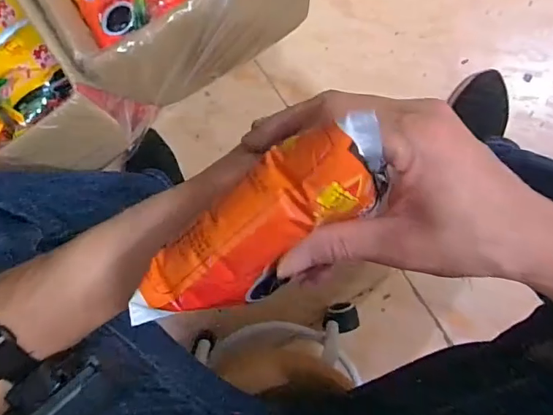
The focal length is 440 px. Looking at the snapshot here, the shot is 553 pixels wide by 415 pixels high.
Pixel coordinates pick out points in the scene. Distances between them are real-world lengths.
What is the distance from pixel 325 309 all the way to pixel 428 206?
2.172ft

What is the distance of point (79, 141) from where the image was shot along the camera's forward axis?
0.473 m

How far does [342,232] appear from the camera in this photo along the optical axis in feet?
0.739

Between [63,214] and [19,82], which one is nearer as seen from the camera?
[63,214]

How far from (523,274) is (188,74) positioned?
0.381 metres

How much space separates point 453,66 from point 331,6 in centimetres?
23.9

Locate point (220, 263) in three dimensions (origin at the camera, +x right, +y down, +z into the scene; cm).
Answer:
(-2.6, 2.6, 20.5)

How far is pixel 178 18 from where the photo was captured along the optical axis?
1.353ft

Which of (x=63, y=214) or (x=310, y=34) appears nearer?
(x=63, y=214)

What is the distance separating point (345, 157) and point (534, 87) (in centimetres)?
76.1

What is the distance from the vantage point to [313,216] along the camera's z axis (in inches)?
7.87

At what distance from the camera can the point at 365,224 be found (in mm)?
224

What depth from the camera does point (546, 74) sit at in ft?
2.584

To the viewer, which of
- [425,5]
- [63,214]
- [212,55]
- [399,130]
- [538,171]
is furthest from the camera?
[425,5]

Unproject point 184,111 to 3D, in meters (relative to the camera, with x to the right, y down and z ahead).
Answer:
(-0.169, -0.177, 0.800)

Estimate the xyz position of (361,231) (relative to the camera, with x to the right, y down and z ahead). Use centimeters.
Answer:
(4.2, 1.2, 22.5)

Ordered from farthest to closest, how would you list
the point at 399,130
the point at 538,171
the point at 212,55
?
the point at 538,171, the point at 212,55, the point at 399,130

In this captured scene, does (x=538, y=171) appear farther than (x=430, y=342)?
No

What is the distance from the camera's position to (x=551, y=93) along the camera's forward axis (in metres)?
0.793

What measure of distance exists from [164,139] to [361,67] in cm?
38.1

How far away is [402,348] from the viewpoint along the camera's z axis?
2.761 ft

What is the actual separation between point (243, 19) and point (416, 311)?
61.3 cm

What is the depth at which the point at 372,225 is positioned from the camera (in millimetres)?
224
